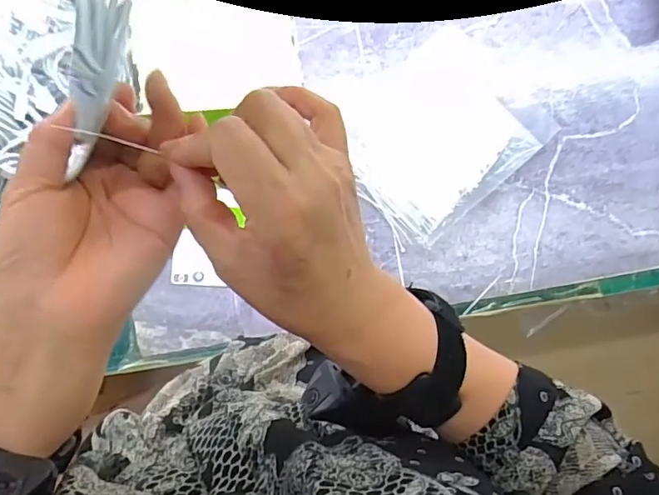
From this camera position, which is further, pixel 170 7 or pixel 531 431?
pixel 170 7

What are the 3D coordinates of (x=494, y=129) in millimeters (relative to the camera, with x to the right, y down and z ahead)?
(217, -155, 655)

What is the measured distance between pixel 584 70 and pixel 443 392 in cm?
58.8

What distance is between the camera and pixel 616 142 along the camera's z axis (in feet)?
2.196

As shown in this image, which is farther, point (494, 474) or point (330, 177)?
point (494, 474)

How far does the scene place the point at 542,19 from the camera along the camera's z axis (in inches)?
27.18

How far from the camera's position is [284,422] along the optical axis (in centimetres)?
27.7

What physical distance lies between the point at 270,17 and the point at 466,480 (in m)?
0.537

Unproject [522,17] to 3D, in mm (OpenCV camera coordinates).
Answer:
(268, -319, 690)

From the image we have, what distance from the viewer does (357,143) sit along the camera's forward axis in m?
0.664

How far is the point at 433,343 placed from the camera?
26.7 centimetres

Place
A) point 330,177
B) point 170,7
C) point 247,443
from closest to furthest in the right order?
1. point 330,177
2. point 247,443
3. point 170,7

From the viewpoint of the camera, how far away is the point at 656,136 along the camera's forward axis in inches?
26.48

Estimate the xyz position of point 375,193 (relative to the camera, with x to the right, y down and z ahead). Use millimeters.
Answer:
(61, -70, 654)

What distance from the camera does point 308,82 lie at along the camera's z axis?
67.1 centimetres

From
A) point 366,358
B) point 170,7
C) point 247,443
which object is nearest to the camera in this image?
point 366,358

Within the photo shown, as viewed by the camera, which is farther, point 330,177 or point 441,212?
point 441,212

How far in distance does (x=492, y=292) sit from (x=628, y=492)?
38.5 centimetres

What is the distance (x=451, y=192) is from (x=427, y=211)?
0.039 meters

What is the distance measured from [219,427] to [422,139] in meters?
0.476

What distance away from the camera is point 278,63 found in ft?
1.974

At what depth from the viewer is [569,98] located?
2.201 feet

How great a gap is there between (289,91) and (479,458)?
0.229m
